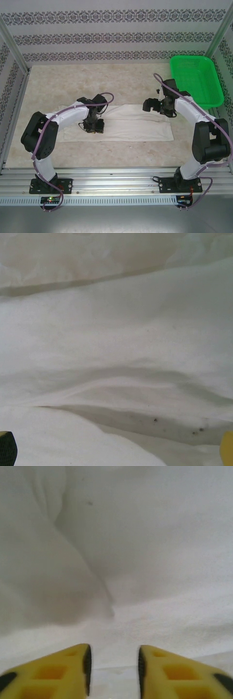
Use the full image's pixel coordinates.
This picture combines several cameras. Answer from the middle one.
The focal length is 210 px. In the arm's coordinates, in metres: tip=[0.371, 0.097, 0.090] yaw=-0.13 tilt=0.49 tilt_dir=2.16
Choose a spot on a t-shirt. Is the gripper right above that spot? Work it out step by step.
T-shirt: pixel (117, 328)
Spot straight below the gripper: (150, 398)
Offset right in the picture ≈ -0.026 m
Offset up in the picture ≈ 0.056 m
Picture right, in the arm's axes = (cos(yaw), sin(yaw)) = (cos(-0.13), sin(-0.13)) = (0.992, -0.130)
Picture up, in the arm's axes = (-sin(yaw), cos(yaw)) = (0.130, 0.992)
Move = offset right × picture right + offset up × picture up = -0.026 × (0.992, -0.130) + 0.056 × (0.130, 0.992) = (-0.019, 0.059) m
Goal = tip + move = (0.371, 0.097) + (-0.019, 0.059) = (0.352, 0.156) m
Distance to move = √((-0.019)² + 0.059²) = 0.062 m
Lined up (within 0.02 m)? 0.062 ≥ 0.02, so no
